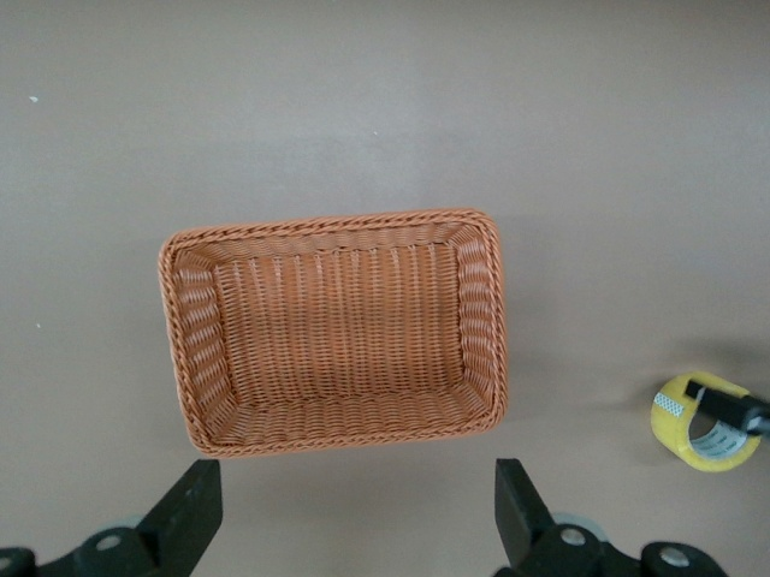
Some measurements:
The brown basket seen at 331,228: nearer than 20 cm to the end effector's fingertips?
Nope
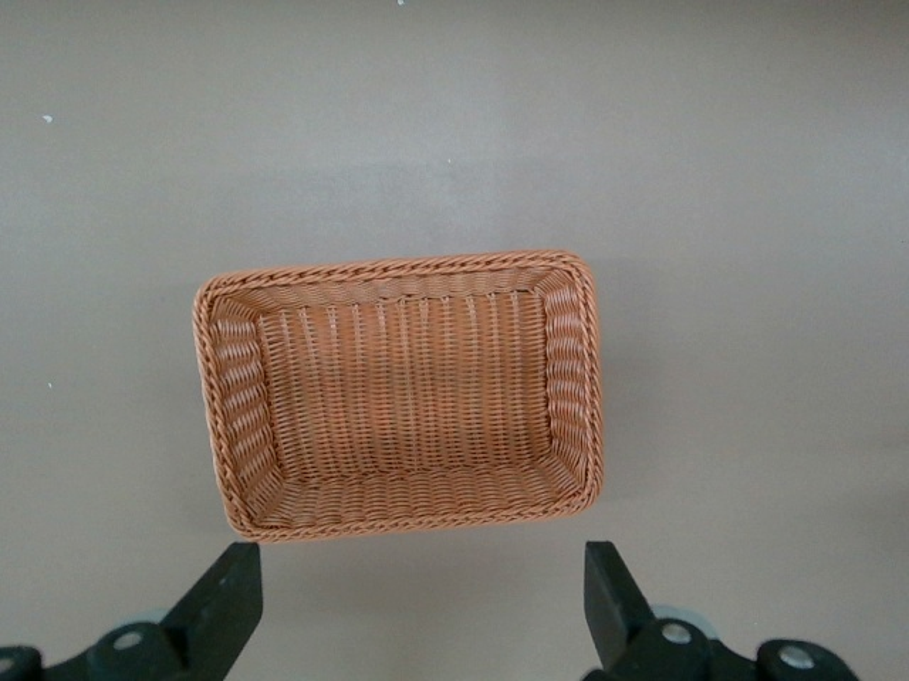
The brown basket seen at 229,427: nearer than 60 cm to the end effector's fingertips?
Yep
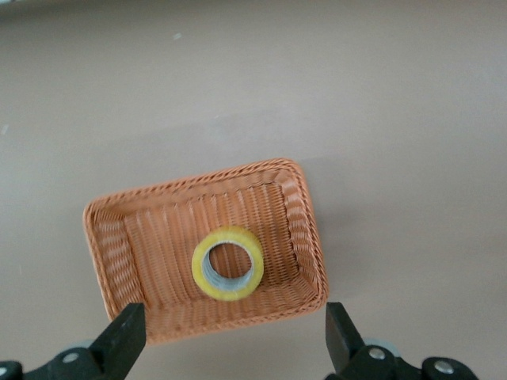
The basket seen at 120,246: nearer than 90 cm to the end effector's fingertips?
Yep
